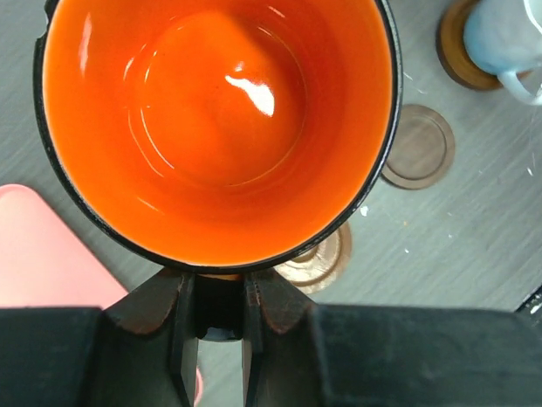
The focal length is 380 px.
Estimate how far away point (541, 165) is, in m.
0.41
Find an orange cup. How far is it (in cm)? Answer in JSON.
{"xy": [217, 93], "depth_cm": 12.8}
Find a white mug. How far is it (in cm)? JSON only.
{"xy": [531, 23], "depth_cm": 31.0}
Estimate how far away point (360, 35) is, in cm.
9.6
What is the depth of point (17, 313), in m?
0.03
